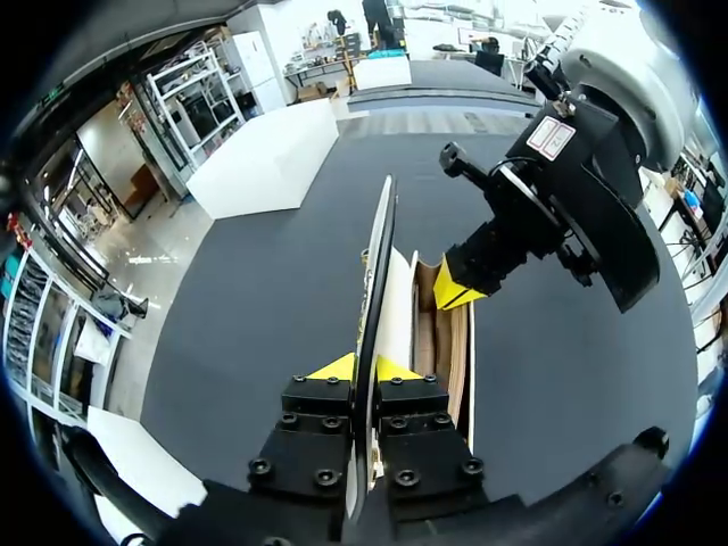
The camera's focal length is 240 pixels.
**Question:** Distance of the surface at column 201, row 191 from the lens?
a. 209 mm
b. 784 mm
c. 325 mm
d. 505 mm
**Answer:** d

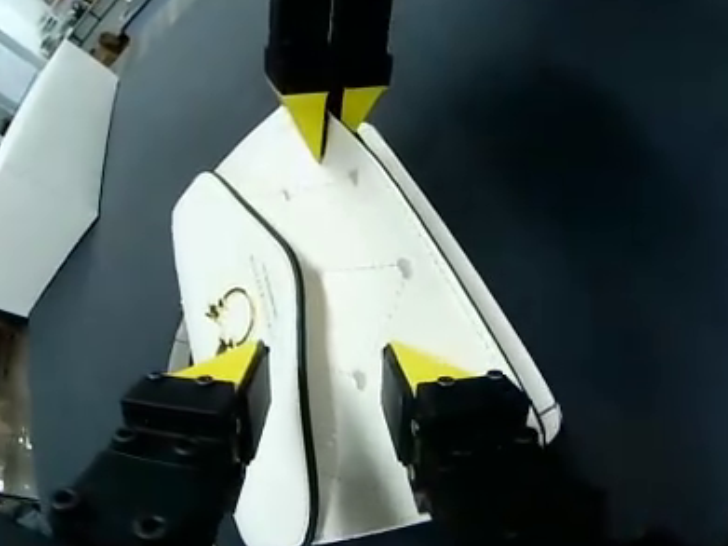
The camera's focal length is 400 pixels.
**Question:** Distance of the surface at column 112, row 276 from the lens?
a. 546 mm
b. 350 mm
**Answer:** b

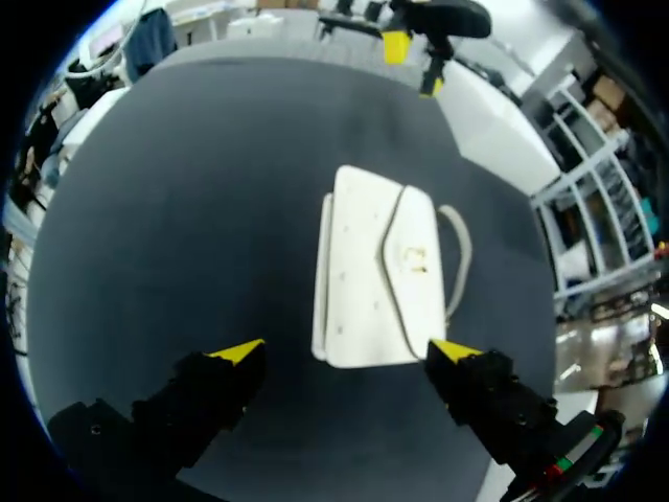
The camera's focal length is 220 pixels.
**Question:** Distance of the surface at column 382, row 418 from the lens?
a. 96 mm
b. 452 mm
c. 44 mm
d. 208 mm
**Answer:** d

